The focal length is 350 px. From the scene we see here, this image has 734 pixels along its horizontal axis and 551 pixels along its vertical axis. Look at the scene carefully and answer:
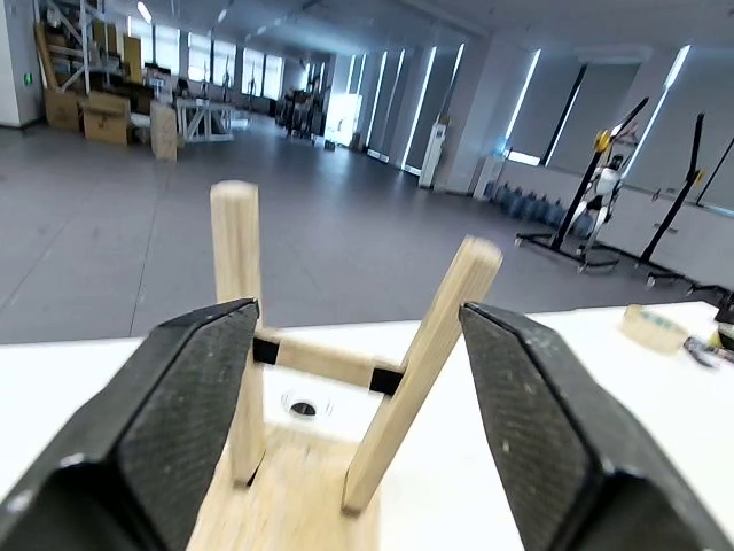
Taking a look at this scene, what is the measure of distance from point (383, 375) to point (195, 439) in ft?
0.469

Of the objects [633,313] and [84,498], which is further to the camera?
[633,313]

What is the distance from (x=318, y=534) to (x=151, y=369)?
27.3 cm

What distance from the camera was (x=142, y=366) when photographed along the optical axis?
61 mm

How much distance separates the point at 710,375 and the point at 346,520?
80.8 cm

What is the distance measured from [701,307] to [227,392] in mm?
1488

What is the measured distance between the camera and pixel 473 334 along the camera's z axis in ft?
0.303

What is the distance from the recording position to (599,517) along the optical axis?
5.1 centimetres

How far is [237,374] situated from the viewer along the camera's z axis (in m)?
0.088

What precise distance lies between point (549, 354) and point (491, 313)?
0.75 inches

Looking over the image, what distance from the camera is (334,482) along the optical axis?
1.023ft

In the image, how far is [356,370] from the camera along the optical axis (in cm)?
20.0

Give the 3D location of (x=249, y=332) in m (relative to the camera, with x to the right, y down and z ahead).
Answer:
(-0.033, 0.011, 0.098)

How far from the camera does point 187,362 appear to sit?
0.212 feet

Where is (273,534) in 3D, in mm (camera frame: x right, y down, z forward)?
(-71, 182, 263)

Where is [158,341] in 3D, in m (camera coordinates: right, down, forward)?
(-0.040, 0.009, 0.067)

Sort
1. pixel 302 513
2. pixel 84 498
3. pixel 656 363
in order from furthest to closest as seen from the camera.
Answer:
1. pixel 656 363
2. pixel 302 513
3. pixel 84 498

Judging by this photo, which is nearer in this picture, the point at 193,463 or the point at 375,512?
the point at 193,463

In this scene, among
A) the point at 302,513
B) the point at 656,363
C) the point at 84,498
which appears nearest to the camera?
the point at 84,498

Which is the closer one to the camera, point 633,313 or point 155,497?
point 155,497

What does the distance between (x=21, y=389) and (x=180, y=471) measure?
0.387m

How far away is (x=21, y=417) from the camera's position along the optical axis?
29.4cm

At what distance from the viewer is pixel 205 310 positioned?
8.3 centimetres
